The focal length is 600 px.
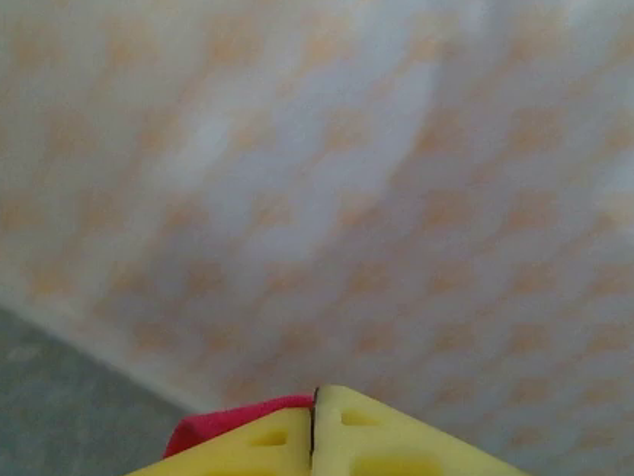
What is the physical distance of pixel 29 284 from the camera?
708mm

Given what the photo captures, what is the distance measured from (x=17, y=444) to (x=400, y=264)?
17.24 inches

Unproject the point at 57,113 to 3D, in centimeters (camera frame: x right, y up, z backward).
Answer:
(-26.1, 12.5, -58.8)

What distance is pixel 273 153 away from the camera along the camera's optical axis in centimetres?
60.9

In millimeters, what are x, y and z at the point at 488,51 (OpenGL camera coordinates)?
(158, 172, -545)

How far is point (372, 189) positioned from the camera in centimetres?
63.1

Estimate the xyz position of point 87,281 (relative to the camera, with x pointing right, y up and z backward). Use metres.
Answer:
(-0.271, -0.051, -0.705)

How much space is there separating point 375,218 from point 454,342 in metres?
0.21

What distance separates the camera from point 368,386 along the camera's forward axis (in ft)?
2.61

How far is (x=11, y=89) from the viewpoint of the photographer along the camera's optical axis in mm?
574

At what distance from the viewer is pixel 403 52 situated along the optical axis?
1.795 ft

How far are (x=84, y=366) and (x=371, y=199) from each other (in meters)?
0.39

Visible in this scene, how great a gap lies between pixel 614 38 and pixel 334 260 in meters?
0.36

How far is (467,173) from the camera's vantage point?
0.62m

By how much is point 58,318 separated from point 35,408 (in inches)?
4.72

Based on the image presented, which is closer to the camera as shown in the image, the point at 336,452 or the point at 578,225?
the point at 336,452

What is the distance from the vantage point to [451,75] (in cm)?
55.9

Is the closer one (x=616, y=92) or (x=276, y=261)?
(x=616, y=92)

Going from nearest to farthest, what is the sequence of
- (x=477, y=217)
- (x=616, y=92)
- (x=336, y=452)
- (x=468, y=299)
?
(x=336, y=452) < (x=616, y=92) < (x=477, y=217) < (x=468, y=299)

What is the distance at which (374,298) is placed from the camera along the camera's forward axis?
713 mm

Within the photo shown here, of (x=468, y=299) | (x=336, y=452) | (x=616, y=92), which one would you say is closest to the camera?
(x=336, y=452)

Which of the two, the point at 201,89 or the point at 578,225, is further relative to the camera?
the point at 578,225

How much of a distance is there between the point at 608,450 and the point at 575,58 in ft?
1.90
